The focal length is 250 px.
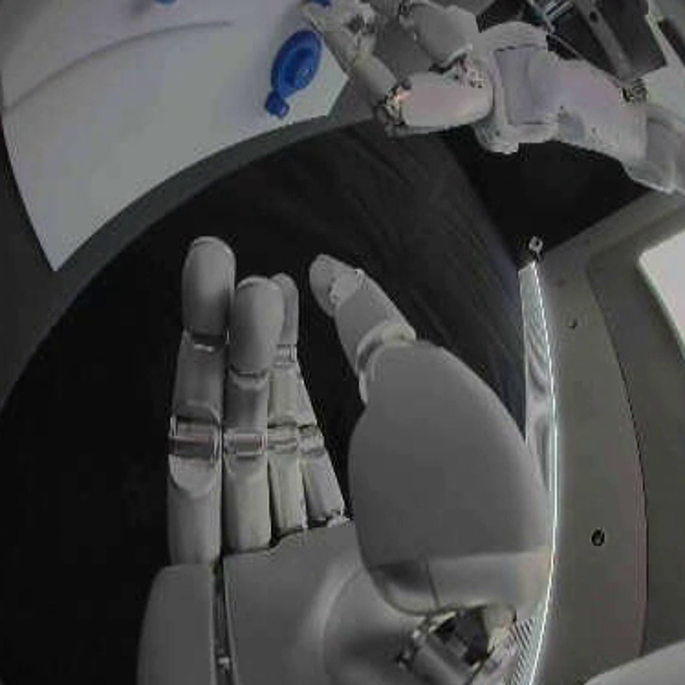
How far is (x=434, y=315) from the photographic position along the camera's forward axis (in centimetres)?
111.3

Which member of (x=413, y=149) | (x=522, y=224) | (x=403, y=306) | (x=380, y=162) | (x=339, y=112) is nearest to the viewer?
(x=339, y=112)

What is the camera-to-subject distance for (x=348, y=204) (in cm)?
96.2

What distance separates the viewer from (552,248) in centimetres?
229.0

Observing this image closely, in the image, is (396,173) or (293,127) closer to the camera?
(293,127)

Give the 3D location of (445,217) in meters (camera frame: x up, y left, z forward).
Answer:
(0.700, -0.695, 1.532)

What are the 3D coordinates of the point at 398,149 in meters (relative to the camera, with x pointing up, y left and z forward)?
(1.014, -0.351, 1.418)

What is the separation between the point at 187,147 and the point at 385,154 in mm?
1391

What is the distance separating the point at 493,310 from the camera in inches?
64.79

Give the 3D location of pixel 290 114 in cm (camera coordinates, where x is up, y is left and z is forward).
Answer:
(23.8, 6.7, 26.9)

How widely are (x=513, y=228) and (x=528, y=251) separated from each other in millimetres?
327

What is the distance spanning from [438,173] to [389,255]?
1.195m

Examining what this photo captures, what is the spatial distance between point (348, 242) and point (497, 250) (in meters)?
2.108

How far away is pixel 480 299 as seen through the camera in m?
1.536

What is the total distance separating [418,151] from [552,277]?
1874mm

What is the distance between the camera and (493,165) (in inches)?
87.97

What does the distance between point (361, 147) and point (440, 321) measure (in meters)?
0.825

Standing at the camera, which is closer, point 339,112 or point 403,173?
point 339,112

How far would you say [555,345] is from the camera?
1707mm

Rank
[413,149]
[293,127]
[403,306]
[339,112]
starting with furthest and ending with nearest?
1. [413,149]
2. [403,306]
3. [339,112]
4. [293,127]

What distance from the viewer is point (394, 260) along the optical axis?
3.412 feet

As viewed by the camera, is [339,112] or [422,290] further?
[422,290]

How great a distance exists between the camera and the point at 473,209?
2.023 metres
